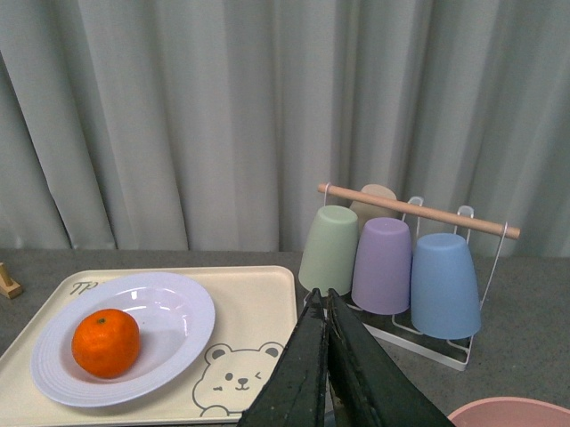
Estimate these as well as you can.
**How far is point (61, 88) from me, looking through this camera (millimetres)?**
540 millimetres from the camera.

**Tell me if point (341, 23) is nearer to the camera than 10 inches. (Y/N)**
N

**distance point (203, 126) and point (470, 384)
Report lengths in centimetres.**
It comes to 51.4 centimetres.

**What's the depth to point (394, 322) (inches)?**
Depth: 19.2 inches.

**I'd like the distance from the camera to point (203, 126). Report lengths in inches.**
Its depth is about 22.3 inches.

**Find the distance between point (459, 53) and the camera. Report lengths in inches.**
Somewhere near 20.7 inches.

